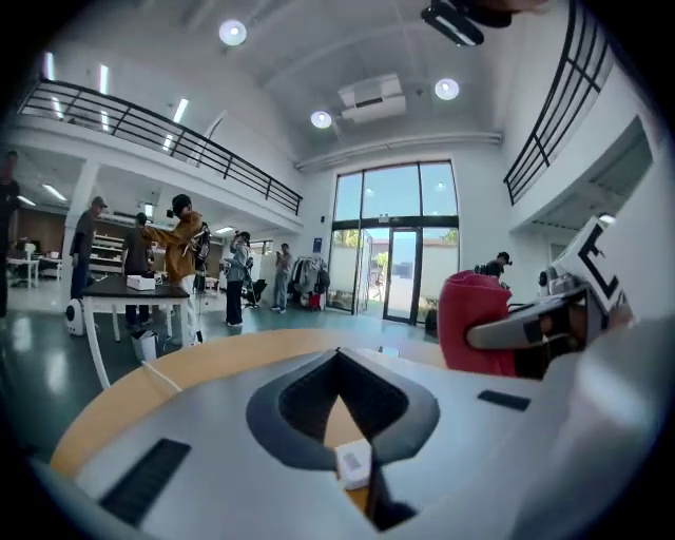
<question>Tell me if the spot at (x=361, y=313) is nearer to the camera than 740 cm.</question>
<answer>yes</answer>
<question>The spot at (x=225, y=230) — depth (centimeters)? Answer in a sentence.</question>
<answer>The spot at (x=225, y=230) sits 428.4 cm from the camera.</answer>
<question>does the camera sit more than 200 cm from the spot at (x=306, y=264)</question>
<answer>yes</answer>
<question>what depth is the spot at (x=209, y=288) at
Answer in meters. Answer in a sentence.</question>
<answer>The spot at (x=209, y=288) sits 4.177 m from the camera.</answer>
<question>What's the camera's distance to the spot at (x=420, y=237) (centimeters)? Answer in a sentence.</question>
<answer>The spot at (x=420, y=237) appears at a camera distance of 383.2 cm.</answer>
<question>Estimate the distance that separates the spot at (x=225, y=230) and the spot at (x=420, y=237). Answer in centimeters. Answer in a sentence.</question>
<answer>The estimated distance from the spot at (x=420, y=237) to the spot at (x=225, y=230) is 567.0 cm.</answer>
